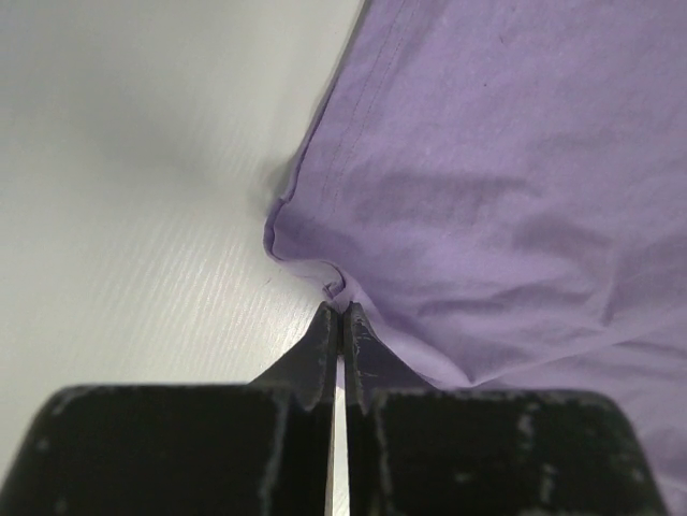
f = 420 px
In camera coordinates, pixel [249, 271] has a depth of 202 mm.
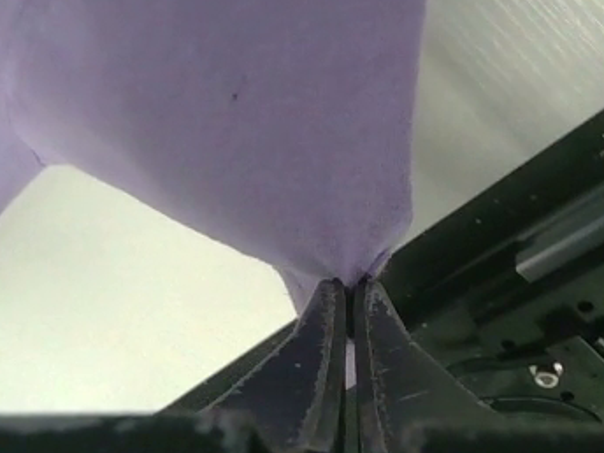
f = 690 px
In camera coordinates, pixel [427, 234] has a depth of 294 mm.
